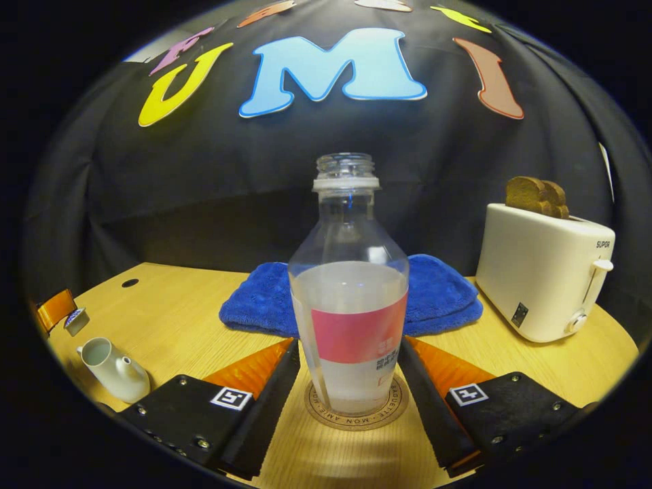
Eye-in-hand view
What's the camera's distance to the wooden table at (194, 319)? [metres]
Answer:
0.263
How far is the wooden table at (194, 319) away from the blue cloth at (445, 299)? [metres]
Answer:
0.353
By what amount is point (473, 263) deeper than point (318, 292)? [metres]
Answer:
0.262
